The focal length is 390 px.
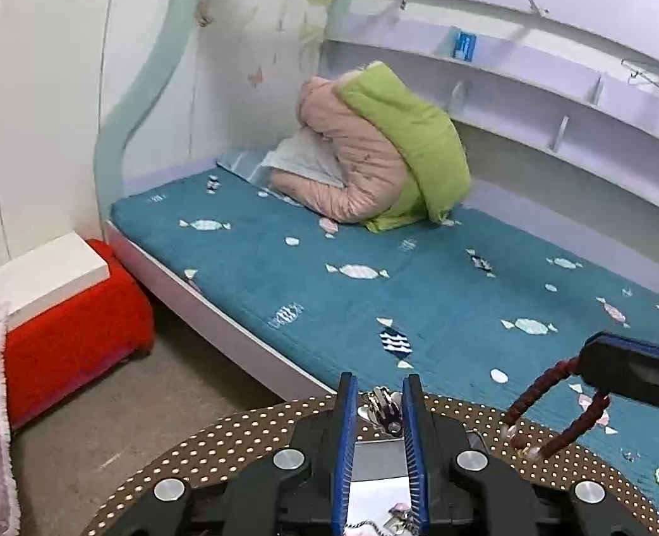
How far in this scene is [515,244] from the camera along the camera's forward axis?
1.38 m

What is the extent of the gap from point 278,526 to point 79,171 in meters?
1.38

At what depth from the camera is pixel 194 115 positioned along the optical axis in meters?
1.37

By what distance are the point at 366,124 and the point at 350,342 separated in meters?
0.75

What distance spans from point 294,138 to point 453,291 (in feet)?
2.65

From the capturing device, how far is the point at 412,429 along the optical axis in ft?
0.29

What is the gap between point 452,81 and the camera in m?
1.44

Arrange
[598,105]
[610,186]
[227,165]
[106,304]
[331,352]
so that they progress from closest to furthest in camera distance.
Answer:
[331,352] < [106,304] < [598,105] < [610,186] < [227,165]

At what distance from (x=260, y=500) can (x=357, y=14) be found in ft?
6.56

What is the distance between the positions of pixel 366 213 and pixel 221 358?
2.281ft

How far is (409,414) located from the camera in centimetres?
9.4

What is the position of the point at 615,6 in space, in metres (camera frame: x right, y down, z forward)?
(1.035, -1.037, 0.913)

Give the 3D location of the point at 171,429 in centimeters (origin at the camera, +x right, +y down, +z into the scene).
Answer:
(-48.4, 46.8, 101.7)

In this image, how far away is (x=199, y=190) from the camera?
1381 millimetres

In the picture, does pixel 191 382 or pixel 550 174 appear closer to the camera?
pixel 191 382

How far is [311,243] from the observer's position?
3.868ft

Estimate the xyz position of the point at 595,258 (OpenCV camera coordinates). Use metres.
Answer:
(1.102, -0.052, 1.344)

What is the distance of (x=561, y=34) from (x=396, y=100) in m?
0.76

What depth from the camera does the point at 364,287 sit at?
102.1 cm

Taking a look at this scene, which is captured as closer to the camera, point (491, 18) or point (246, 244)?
point (246, 244)

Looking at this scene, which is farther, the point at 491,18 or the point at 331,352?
the point at 491,18

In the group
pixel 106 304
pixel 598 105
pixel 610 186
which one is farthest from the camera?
pixel 610 186

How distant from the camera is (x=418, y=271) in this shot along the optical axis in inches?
44.09
